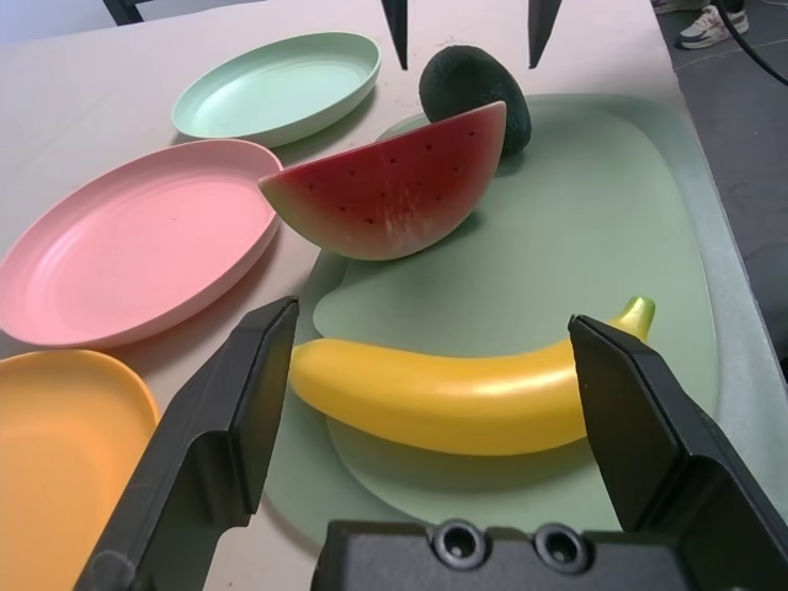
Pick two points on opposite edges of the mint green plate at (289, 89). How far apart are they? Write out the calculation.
Actual size ≈ 18.4 cm
Edges: (176, 127), (379, 59)
Size in the image = sqrt((379 - 176)^2 + (127 - 59)^2) = 214 px
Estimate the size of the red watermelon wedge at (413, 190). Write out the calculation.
Actual size ≈ 11.0 cm
Edges: (295, 229), (496, 164)
Size in the image = sqrt((496 - 295)^2 + (229 - 164)^2) = 211 px
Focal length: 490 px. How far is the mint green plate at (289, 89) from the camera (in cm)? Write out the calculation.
Depth = focal length * actual size / size in the image = 490 * 18.4 / 214 = 42.1 cm
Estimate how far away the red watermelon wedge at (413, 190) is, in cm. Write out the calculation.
Depth = focal length * actual size / size in the image = 490 * 11.0 / 211 = 25.5 cm
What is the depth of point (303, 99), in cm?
42.8
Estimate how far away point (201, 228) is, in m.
0.34
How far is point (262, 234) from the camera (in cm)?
28.5
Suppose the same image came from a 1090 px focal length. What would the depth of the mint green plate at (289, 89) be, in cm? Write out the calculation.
Depth = focal length * actual size / size in the image = 1090 * 18.4 / 214 = 93.7 cm
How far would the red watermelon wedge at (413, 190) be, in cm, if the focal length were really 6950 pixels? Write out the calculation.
Depth = focal length * actual size / size in the image = 6950 * 11.0 / 211 = 362.3 cm
